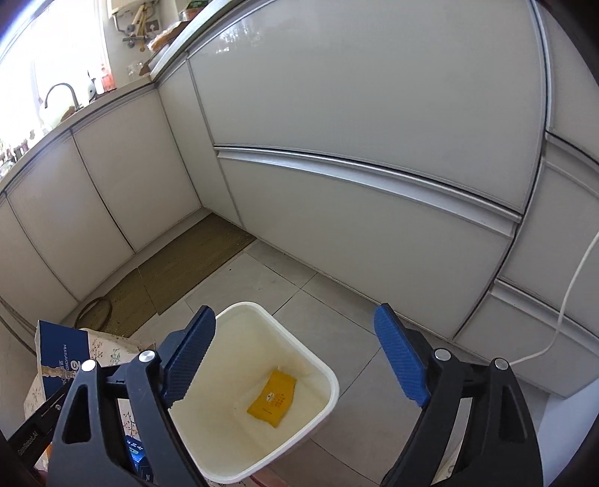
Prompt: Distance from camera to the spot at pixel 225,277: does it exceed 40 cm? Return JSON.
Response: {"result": true}

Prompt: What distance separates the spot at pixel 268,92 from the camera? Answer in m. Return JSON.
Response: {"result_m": 0.36}

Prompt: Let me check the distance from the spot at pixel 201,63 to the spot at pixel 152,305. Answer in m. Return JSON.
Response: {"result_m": 0.83}

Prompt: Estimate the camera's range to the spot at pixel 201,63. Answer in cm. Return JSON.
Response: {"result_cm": 41}

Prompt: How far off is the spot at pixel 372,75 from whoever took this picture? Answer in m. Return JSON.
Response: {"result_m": 0.22}

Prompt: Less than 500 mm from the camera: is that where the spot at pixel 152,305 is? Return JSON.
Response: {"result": false}

